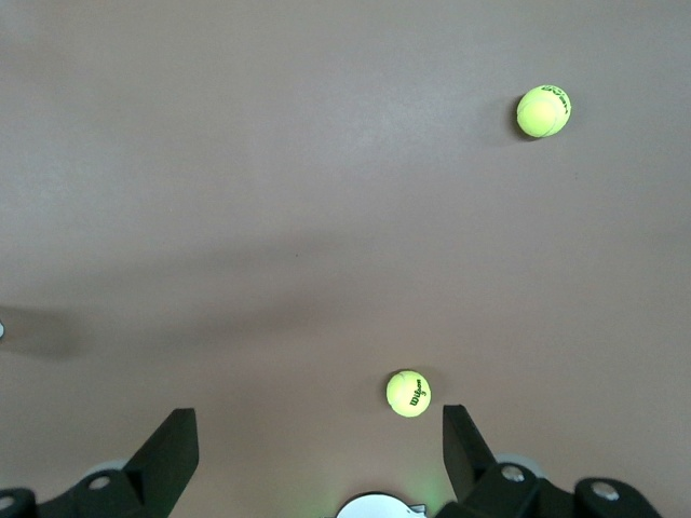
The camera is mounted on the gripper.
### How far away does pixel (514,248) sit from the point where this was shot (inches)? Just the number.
25.2

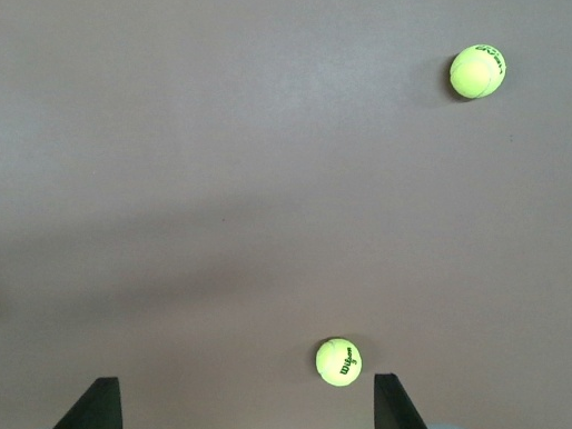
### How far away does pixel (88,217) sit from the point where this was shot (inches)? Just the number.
24.9

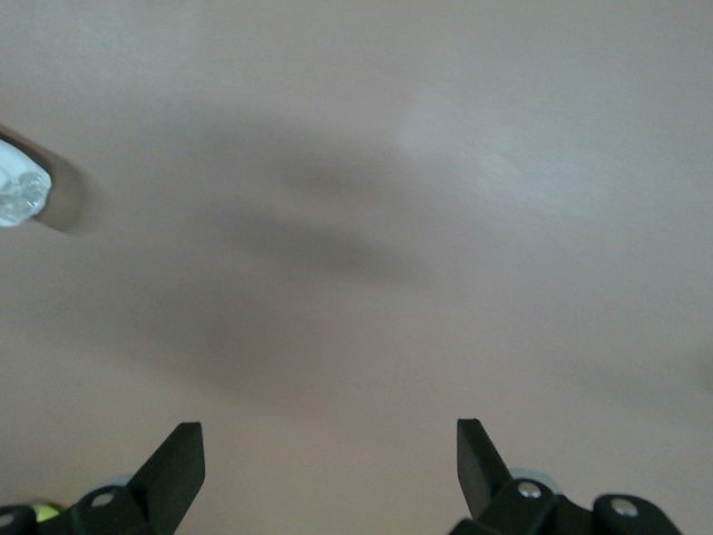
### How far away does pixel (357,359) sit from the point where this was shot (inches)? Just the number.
17.3

